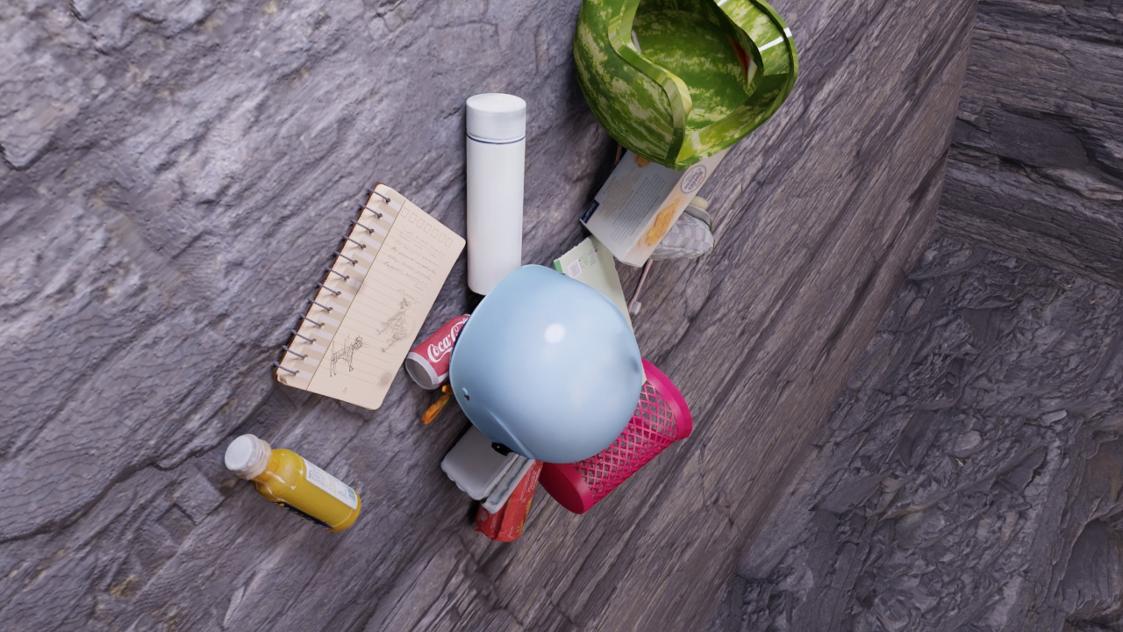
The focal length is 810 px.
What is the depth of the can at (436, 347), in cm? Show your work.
Edge pixels: (455, 316), (428, 390)
Actual span across the view ≈ 9.4 cm
Span in the image = √((455 − 428)² + (390 − 316)²) = 79 px
Distance = focal length × actual span / span in the image = 810 × 9.4 / 79 = 96.4 cm
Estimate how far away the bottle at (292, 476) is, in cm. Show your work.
Edge pixels: (227, 449), (359, 515)
Actual span across the view ≈ 15.5 cm
Span in the image = √((359 − 227)² + (515 − 449)²) = 148 px
Distance = focal length × actual span / span in the image = 810 × 15.5 / 148 = 84.8 cm
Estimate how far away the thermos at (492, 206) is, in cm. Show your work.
Edge pixels: (490, 92), (490, 291)
Actual span across the view ≈ 22.8 cm
Span in the image = 291 − 92 = 199 px
Distance = focal length × actual span / span in the image = 810 × 22.8 / 199 = 92.8 cm
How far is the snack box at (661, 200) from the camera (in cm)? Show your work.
Edge pixels: (724, 150), (639, 267)
Actual span across the view ≈ 20.0 cm
Span in the image = √((724 − 639)² + (267 − 150)²) = 145 px
Distance = focal length × actual span / span in the image = 810 × 20.0 / 145 = 111.7 cm
